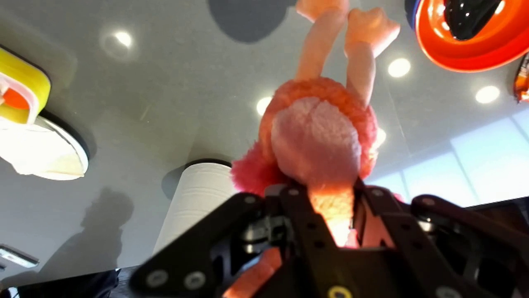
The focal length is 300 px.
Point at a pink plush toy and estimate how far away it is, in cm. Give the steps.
Location: (315, 149)
Edges: (271, 101), (376, 131)
Size in pixels = sqrt((376 - 271)^2 + (131 - 101)^2) = 109 px
Physical size ≈ 5.7 cm
Distance from the camera = focal length * physical size / size in pixels = 300 * 5.7 / 109 = 15.7 cm
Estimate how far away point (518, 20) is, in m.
0.35
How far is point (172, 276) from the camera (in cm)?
8.2
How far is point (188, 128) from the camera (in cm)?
56.9
